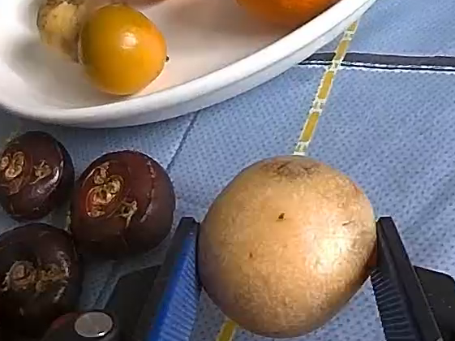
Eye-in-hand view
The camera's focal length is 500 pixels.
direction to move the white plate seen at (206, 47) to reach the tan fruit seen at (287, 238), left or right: right
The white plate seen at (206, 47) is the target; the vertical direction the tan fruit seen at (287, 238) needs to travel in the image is up.
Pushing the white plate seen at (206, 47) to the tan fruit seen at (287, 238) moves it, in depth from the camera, closer
